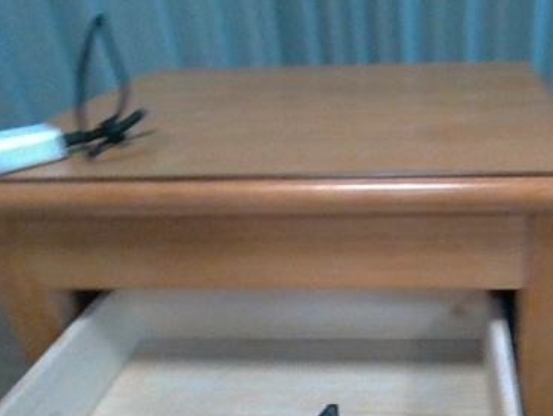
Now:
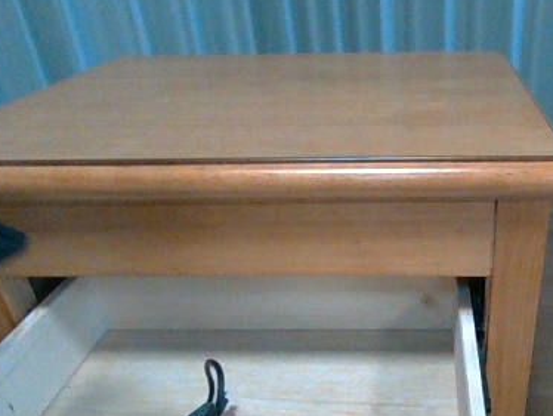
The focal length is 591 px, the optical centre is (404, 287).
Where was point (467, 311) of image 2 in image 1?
[501, 324]
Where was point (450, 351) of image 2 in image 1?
[480, 361]
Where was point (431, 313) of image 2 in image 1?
[461, 323]
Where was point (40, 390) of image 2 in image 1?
[82, 398]
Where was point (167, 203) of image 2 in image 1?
[207, 218]
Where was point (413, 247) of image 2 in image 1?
[447, 261]
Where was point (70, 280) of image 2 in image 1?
[109, 292]
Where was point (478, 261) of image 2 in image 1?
[512, 274]
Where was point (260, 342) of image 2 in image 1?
[293, 352]
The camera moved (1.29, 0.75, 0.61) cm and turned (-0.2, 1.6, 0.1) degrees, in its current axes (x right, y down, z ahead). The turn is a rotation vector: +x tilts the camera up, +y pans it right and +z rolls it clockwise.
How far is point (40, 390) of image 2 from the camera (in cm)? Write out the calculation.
Same point in image 1: (82, 398)
Lens distortion: small
Without the rotation = (82, 398) rotated by (0.2, -1.6, -0.1) degrees = (61, 398)
Shift in x = 61 − 40 = 21 px
Pixels from centre = 61 − 404 = -343 px
Depth = (focal length × move right − pixels from centre × move ahead) / shift = (591 × 1.29 − (-343) × 0.61) / 21 = (762.39 − (-209.23)) / 21 = 971.62 / 21 = 46.3 cm
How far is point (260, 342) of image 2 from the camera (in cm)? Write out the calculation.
Same point in image 1: (293, 352)
Lens distortion: small
Without the rotation = (293, 352) rotated by (0.2, -1.6, -0.1) degrees = (276, 350)
Shift in x = 276 − 260 = 16 px
Pixels from centre = 276 − 404 = -128 px
Depth = (focal length × move right − pixels from centre × move ahead) / shift = (591 × 1.29 − (-128) × 0.61) / 16 = (762.39 − (-78.08)) / 16 = 840.47 / 16 = 52.5 cm
